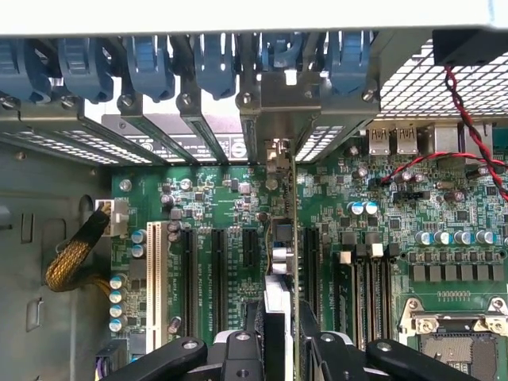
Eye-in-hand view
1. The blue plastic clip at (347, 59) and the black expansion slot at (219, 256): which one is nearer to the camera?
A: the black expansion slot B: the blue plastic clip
B
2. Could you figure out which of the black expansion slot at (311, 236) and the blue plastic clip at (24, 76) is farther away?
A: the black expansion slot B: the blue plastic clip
A
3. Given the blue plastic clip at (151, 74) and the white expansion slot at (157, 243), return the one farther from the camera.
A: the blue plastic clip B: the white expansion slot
B
